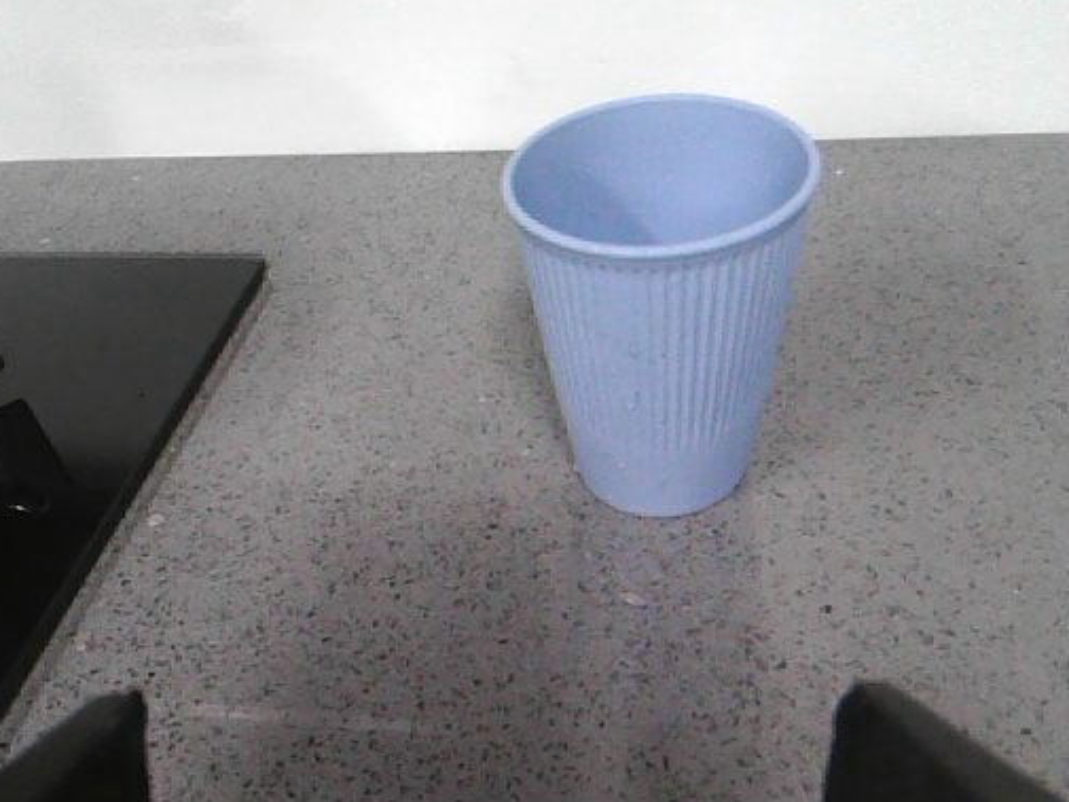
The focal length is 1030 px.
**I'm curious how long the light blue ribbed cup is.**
It's about 12.0cm long.

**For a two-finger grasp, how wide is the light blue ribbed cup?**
I'd put it at 7.2cm.

